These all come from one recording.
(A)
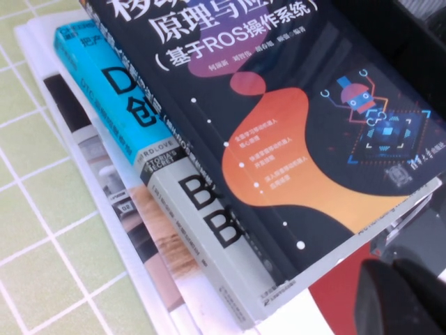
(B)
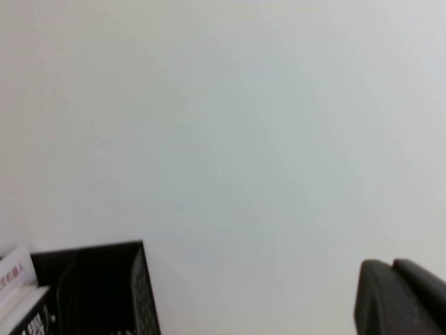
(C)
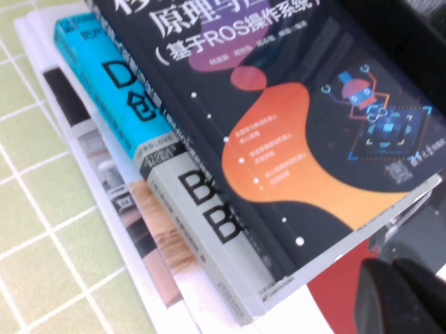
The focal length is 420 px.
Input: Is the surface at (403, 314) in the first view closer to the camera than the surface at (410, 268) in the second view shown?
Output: yes
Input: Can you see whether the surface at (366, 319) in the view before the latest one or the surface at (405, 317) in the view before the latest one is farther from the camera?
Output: surface at (366, 319) in the view before the latest one
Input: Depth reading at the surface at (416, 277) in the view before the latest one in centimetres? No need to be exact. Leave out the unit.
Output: 10
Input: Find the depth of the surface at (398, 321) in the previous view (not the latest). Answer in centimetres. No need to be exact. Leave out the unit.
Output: 8
